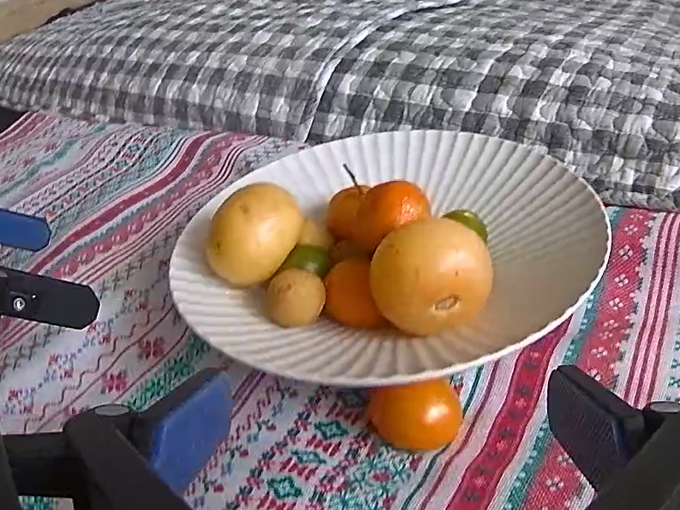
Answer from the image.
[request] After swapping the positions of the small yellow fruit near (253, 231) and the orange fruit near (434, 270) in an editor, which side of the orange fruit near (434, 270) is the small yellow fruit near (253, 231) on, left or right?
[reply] right
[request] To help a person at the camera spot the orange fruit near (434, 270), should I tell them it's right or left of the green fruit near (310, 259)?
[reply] right
